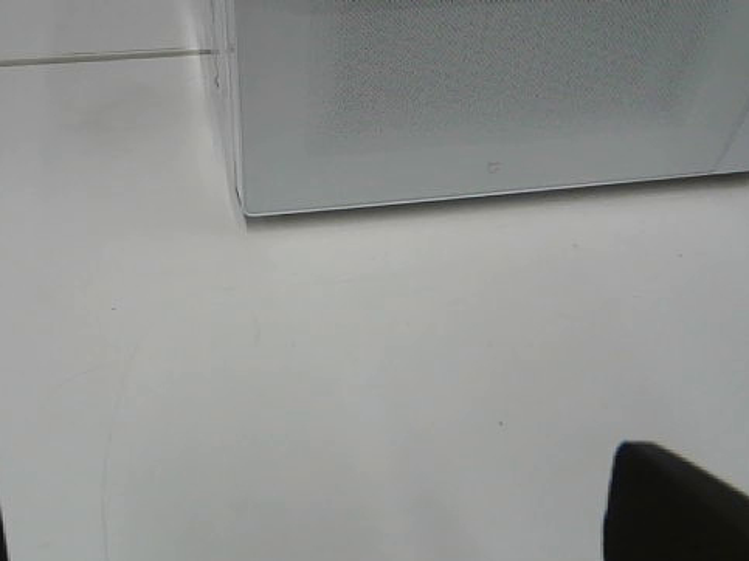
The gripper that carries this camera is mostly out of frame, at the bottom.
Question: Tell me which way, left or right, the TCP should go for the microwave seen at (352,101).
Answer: Right, no doubt.

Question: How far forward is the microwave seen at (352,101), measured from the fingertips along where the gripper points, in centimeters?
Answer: 38.5 centimeters forward.

